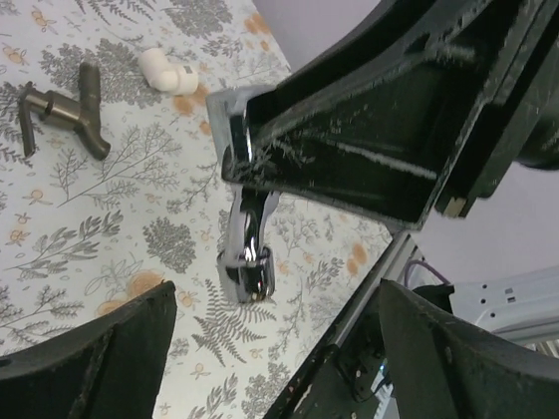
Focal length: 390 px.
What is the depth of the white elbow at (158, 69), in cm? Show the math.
True size: about 7.2 cm
Endpoints: (139, 59), (195, 90)
Size in the image = sqrt((195 - 139)^2 + (90 - 59)^2) = 64 px
Depth = focal length * true size / size in the image = 390 * 7.2 / 64 = 43.9 cm
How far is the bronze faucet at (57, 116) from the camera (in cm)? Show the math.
True size: about 7.7 cm
Endpoints: (19, 122), (99, 110)
Size in the image = sqrt((99 - 19)^2 + (122 - 110)^2) = 81 px
Depth = focal length * true size / size in the image = 390 * 7.7 / 81 = 37.1 cm
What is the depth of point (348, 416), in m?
0.497
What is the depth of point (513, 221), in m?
0.715
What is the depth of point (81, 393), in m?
0.079
